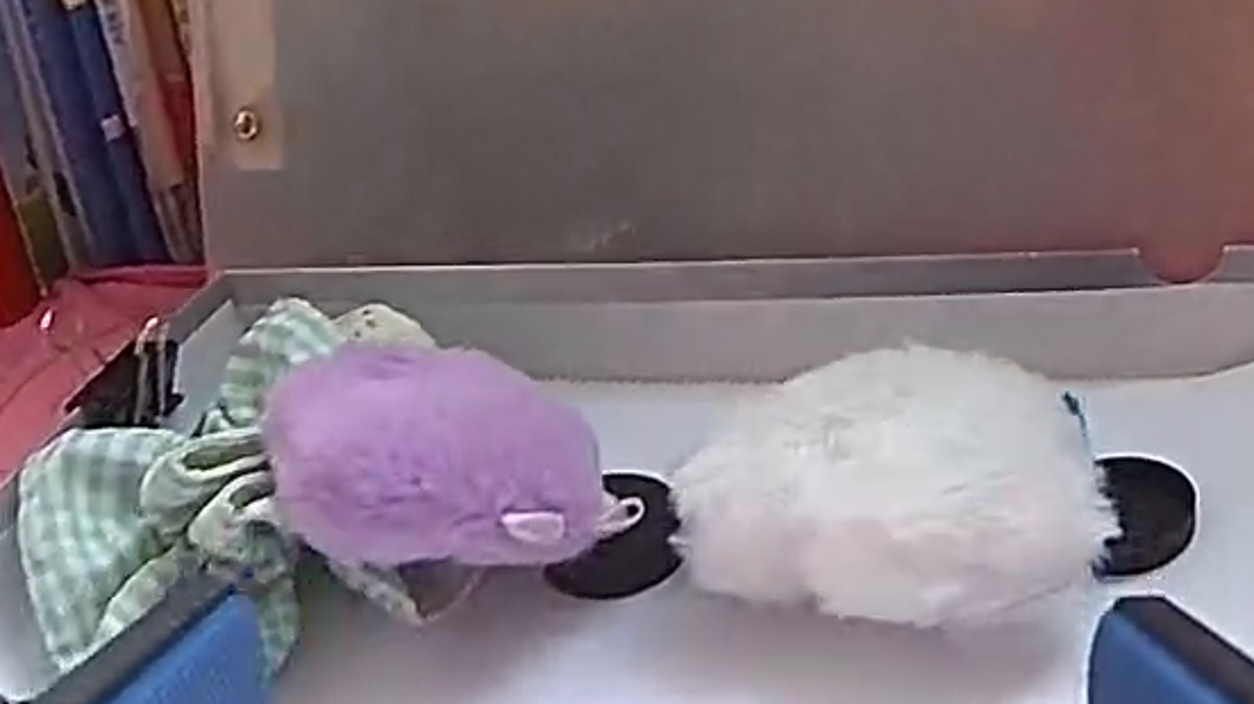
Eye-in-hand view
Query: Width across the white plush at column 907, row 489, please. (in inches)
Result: 3.3 inches
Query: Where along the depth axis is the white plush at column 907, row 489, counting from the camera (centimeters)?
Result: 31.1 centimeters
